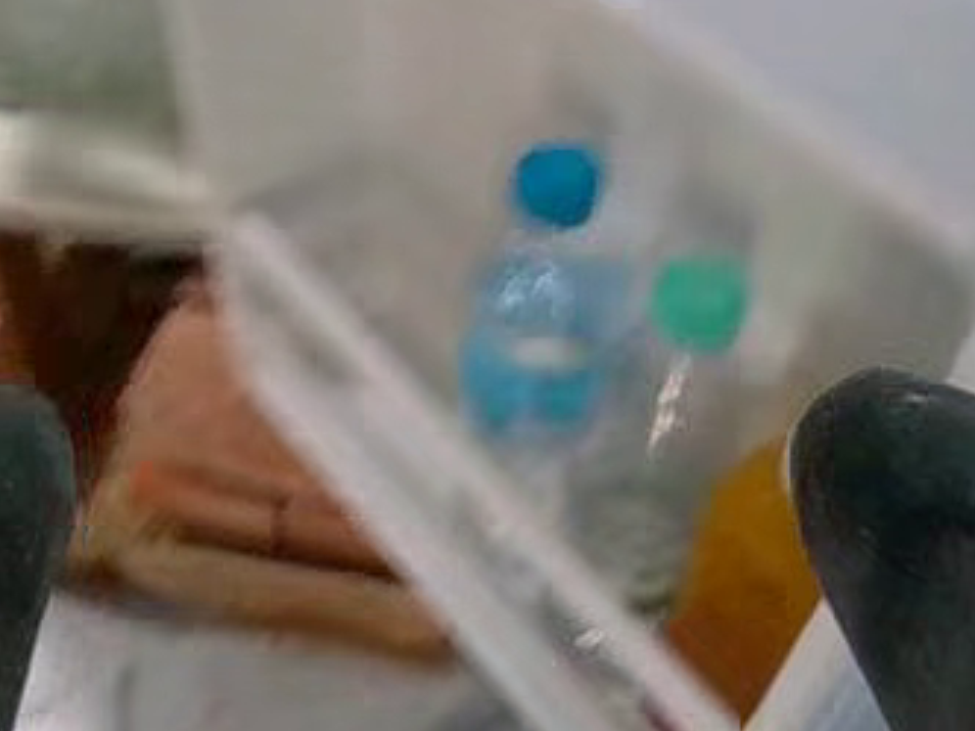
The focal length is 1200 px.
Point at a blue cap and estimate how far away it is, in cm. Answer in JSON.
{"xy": [556, 177], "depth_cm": 39.9}
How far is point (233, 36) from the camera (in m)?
0.48
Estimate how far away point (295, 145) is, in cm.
52.2
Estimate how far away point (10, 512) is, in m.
0.08
